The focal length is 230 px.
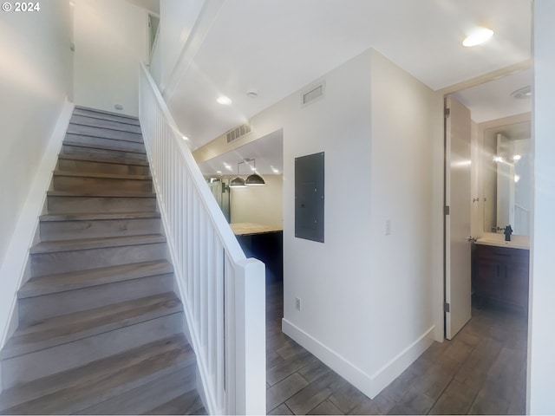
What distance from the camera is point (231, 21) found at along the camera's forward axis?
142cm

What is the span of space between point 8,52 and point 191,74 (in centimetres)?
113

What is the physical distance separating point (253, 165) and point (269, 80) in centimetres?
298

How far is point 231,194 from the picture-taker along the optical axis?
28.0ft

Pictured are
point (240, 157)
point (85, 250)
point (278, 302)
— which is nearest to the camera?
point (85, 250)

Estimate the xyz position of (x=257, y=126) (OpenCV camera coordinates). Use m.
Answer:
(-0.24, -1.01, 2.89)

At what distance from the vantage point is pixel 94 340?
121 centimetres

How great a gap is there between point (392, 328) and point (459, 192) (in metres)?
1.57

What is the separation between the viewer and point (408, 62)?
1.81 metres

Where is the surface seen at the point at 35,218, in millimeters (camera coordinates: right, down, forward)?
(-1578, 71, 1513)

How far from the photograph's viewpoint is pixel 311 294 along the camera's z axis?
2.16 metres

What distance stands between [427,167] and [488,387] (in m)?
1.81

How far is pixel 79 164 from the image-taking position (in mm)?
2217

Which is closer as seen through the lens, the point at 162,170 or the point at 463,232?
the point at 162,170

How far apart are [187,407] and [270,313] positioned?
185 cm

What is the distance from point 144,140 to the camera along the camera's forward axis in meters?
2.92

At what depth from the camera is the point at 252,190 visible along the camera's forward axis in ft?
24.5

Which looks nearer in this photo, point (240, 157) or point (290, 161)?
point (290, 161)

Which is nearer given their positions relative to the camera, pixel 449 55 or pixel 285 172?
pixel 449 55

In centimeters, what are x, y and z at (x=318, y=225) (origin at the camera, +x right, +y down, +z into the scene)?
(37, 16, 207)

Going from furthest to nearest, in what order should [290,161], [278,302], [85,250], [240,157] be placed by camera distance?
[240,157] → [278,302] → [290,161] → [85,250]

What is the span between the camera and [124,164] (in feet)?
7.93

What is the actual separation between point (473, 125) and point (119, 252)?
14.0 ft
